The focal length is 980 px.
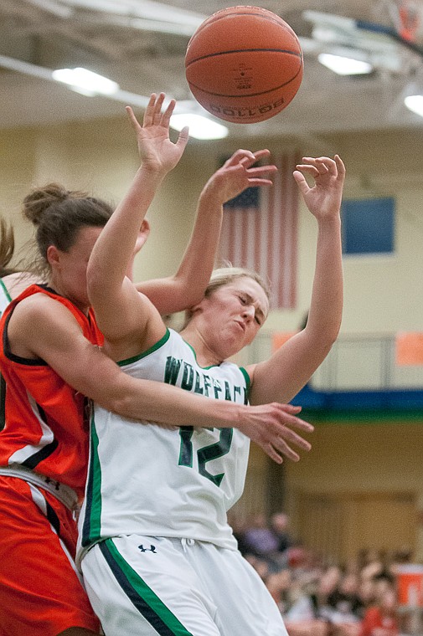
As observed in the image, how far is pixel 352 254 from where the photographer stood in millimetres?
19406

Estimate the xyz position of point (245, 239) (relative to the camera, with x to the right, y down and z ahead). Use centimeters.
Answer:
(67, -152, 1908)

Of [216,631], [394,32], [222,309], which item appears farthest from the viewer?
[394,32]

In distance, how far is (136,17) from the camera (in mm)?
12758

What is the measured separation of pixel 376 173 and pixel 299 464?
6010mm

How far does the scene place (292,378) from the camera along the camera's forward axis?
3271mm

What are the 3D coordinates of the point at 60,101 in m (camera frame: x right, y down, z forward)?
(-2.58, -3.70, 16.81)

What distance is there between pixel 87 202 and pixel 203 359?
2.10 feet

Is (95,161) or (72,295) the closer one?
(72,295)

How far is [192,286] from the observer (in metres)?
3.45

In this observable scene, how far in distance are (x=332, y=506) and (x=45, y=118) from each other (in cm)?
939

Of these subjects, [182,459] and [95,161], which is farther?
[95,161]

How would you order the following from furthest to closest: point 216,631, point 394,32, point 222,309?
point 394,32 > point 222,309 > point 216,631

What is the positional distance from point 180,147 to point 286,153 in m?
16.7

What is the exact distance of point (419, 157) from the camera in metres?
19.1

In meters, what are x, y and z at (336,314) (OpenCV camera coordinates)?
(0.40, -0.01, 3.18)

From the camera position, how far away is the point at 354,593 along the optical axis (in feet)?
37.8

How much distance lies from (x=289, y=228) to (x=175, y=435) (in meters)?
16.3

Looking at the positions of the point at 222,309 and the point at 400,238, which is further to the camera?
the point at 400,238

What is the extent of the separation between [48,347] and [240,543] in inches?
433

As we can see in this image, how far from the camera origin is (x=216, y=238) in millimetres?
3580

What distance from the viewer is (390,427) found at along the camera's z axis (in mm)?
19250

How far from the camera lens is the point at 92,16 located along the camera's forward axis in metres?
13.2
